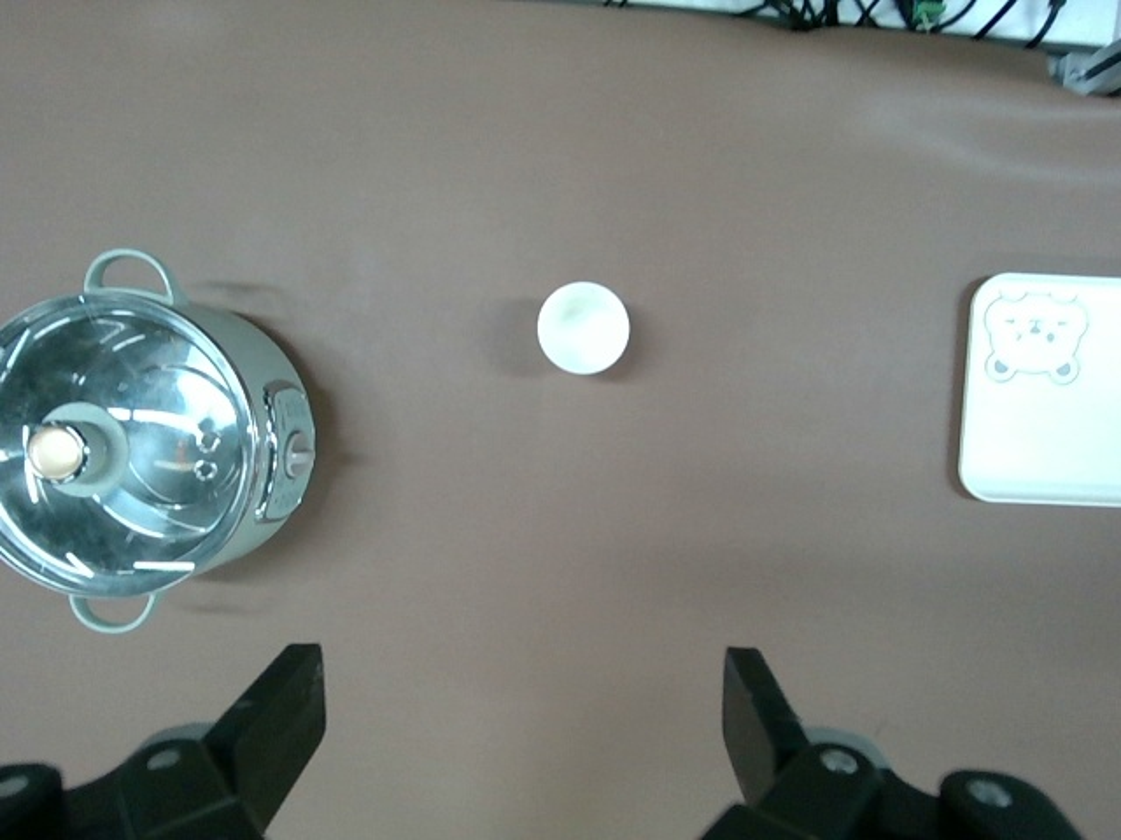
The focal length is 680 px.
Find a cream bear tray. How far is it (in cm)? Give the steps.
Location: (1041, 410)
Opposite edges: (1040, 275), (1040, 503)
Size in pixels = 503 - 275 = 228 px
Real size: about 22.3 cm
Distance = focal length * real size / size in pixels = 680 * 22.3 / 228 = 66.5 cm
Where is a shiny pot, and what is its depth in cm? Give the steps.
Location: (158, 433)
Opposite edges: (33, 307), (221, 562)
Size in pixels = sqrt((221 - 33)^2 + (562 - 307)^2) = 317 px
Real size: about 24.4 cm
Distance = focal length * real size / size in pixels = 680 * 24.4 / 317 = 52.3 cm
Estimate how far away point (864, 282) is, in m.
0.66
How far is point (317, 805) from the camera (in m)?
0.68
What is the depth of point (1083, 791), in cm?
68.5
